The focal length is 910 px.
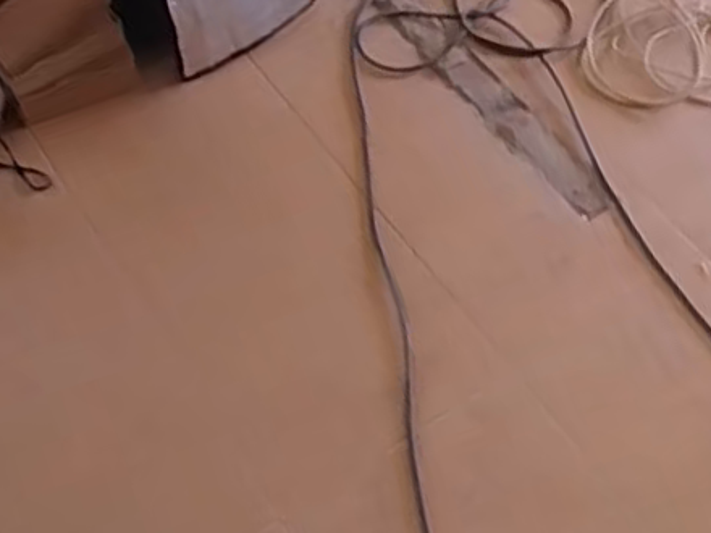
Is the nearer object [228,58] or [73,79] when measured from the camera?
[73,79]

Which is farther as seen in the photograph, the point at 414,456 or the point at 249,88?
the point at 249,88

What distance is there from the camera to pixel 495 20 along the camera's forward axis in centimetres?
208.8

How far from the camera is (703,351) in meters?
1.750

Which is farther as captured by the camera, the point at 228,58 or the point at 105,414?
the point at 228,58

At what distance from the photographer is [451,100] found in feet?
6.498

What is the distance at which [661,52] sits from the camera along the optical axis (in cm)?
208.4

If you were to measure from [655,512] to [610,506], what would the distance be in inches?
3.55

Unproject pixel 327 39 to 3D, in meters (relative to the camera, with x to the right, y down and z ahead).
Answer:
(-0.062, -0.498, 2.004)

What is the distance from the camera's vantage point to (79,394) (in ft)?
4.988

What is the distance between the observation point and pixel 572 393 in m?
1.752

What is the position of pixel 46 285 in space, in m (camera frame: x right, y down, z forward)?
(-0.548, 0.033, 1.599)

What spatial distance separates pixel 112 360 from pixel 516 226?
85.1 cm

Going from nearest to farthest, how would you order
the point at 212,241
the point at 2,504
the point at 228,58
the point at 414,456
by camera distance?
the point at 2,504
the point at 414,456
the point at 212,241
the point at 228,58

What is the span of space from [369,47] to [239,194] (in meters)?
0.495

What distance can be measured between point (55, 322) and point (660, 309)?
1132 mm

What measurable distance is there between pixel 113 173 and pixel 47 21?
1.059ft

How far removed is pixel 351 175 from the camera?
1.840 meters

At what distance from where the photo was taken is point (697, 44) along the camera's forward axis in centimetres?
211.2

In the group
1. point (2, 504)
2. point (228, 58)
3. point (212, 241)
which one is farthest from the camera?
point (228, 58)

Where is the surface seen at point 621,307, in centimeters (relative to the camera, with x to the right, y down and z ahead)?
(51.9, 8.0, 180.6)

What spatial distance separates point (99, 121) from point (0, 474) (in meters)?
0.711

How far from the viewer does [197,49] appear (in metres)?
1.836
